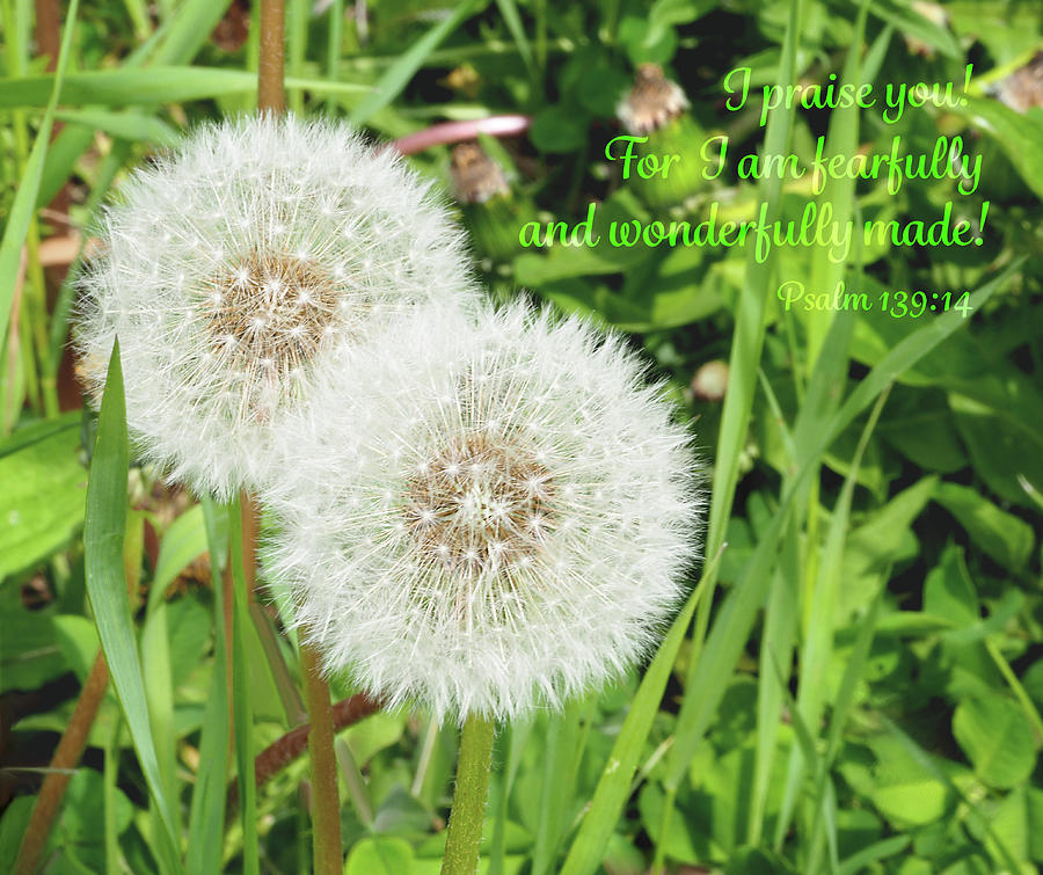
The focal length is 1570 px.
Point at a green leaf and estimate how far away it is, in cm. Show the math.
Position in the image: (115, 578)
Endpoints: (115, 345), (174, 843)
Apparent size = √((174 − 115)² + (843 − 345)²) = 501 px
Real size ≈ 5.0 cm
Distance from the camera = focal length × real size ÷ apparent size = 1570 × 5.0 ÷ 501 = 15.7 cm
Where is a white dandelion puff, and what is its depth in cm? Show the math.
Position in the image: (488, 513)
Endpoints: (297, 604), (679, 427)
Apparent size = √((679 − 297)² + (604 − 427)²) = 421 px
Real size ≈ 4.3 cm
Distance from the camera = focal length × real size ÷ apparent size = 1570 × 4.3 ÷ 421 = 16.0 cm
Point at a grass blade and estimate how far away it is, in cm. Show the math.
Position in the image: (765, 551)
Endpoints: (668, 782), (1020, 259)
Apparent size = √((1020 − 668)² + (782 − 259)²) = 630 px
Real size ≈ 7.5 cm
Distance from the camera = focal length × real size ÷ apparent size = 1570 × 7.5 ÷ 630 = 18.7 cm
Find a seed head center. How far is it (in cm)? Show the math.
Position in the image: (480, 504)
Endpoints: (406, 520), (553, 488)
Apparent size = √((553 − 406)² + (520 − 488)²) = 150 px
Real size ≈ 1.5 cm
Distance from the camera = focal length × real size ÷ apparent size = 1570 × 1.5 ÷ 150 = 15.7 cm
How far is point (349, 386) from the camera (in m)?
0.157
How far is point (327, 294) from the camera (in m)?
0.169
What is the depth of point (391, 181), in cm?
17.9
